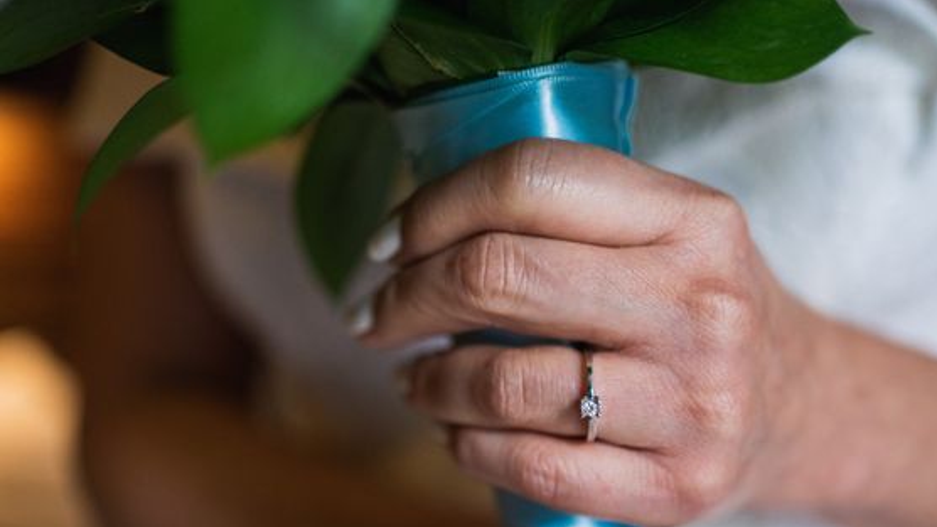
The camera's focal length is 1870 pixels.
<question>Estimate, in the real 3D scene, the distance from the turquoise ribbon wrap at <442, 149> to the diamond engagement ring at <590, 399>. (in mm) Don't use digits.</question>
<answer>Fifty-seven millimetres.</answer>
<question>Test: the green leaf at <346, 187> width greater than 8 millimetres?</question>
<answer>Yes.</answer>
